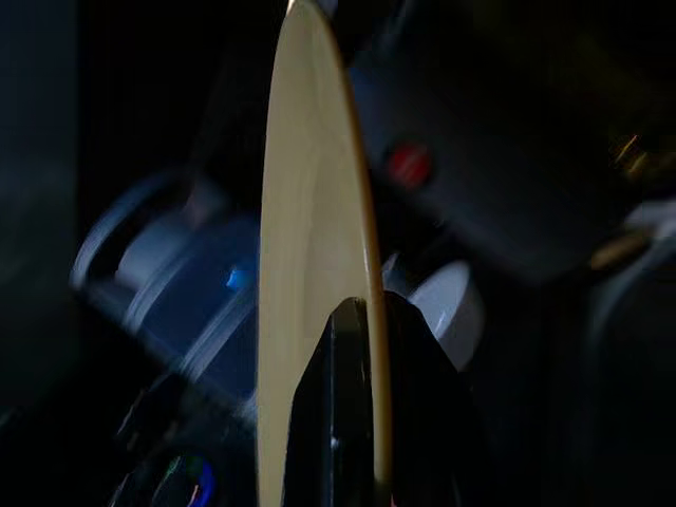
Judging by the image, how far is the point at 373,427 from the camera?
0.066 m

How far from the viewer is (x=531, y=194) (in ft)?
1.127

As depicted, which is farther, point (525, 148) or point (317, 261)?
point (525, 148)

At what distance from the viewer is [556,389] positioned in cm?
29.8

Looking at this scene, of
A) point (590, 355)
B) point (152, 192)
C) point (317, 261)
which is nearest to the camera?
point (317, 261)

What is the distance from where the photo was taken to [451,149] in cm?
34.0

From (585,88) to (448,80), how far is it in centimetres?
11.0

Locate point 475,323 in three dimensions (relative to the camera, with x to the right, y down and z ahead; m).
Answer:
(0.123, 0.071, 0.381)

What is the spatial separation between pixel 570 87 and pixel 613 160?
7.5 centimetres

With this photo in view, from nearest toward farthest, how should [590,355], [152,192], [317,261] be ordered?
[317,261] → [590,355] → [152,192]

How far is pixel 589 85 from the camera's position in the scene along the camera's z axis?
1.089ft

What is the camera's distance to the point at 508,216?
35.5cm

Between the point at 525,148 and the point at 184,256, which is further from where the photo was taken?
the point at 184,256

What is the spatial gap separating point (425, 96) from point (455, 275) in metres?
0.191

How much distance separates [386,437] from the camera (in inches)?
2.53

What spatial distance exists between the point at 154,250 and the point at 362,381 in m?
0.574

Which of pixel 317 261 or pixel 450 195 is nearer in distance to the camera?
pixel 317 261

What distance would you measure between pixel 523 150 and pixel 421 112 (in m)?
0.087

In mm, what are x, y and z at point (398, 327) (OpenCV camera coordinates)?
(12, 16, 83)

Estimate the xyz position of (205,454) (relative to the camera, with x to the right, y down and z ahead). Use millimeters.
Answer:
(-193, 302, 605)

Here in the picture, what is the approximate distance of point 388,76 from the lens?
0.330 meters

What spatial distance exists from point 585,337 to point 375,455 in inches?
13.21

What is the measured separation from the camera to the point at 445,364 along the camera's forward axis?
7.8 centimetres
